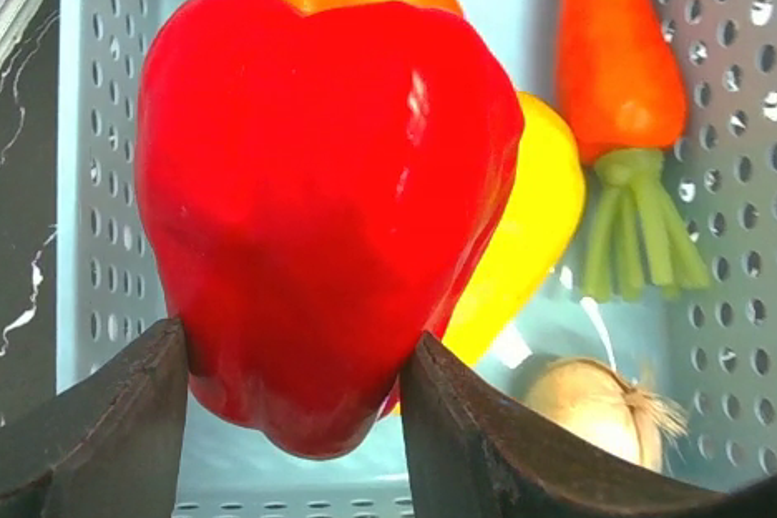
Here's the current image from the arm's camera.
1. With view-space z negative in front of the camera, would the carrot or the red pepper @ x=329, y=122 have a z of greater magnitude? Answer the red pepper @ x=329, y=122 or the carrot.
the carrot
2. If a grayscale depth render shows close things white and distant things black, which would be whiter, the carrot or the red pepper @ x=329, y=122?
the red pepper
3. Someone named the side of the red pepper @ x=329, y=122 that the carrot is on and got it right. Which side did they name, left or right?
right
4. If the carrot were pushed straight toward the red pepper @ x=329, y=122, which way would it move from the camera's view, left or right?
left
